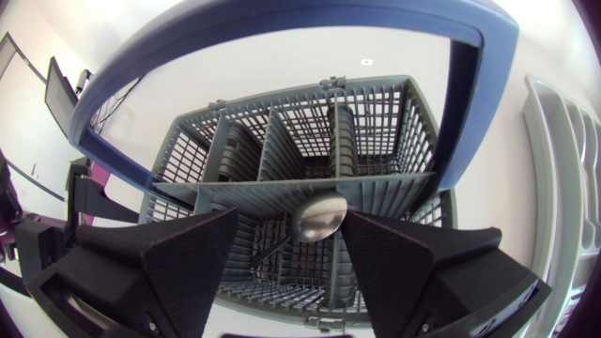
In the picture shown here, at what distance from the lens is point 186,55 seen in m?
0.602

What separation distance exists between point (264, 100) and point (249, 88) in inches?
7.87

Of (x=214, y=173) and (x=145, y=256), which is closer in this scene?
(x=145, y=256)

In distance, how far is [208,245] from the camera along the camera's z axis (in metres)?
0.070

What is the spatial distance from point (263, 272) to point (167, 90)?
0.550 metres

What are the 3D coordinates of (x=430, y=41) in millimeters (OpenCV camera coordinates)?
(256, -216, 290)

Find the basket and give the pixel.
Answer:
(376, 122)

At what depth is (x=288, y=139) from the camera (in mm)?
218

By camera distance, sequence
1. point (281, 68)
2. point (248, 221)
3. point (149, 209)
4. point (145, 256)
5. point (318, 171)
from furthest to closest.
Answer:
point (281, 68)
point (318, 171)
point (248, 221)
point (149, 209)
point (145, 256)

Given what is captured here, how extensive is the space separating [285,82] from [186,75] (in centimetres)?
34.4

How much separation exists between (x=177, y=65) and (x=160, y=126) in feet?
0.968

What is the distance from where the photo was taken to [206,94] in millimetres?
416

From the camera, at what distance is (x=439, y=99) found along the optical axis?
23.4 cm

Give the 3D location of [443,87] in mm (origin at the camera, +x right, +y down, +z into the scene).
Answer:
(220, -102, 240)

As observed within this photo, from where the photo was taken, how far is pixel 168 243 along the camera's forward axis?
0.151 ft

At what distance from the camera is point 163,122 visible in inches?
16.97

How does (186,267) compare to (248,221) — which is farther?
(248,221)

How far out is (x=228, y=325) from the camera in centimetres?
18.5
